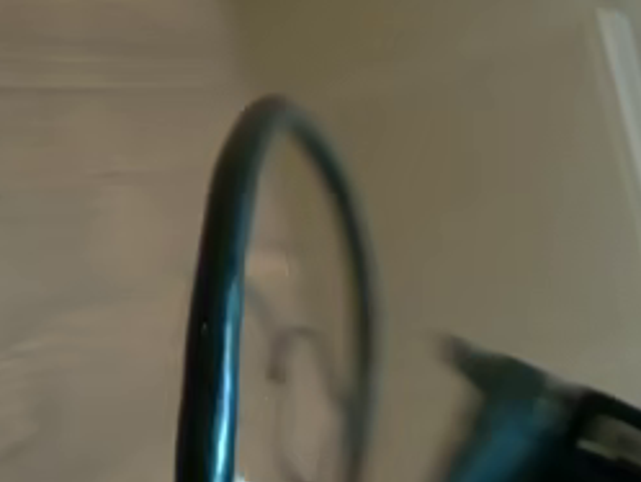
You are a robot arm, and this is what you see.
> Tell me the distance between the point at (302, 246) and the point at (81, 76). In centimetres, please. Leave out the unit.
42.7
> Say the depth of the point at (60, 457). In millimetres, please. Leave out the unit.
656
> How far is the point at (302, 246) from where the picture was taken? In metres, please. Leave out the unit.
1.127
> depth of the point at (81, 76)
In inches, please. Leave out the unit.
31.2
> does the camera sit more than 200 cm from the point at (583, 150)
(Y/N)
N
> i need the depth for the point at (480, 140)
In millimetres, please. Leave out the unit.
1024
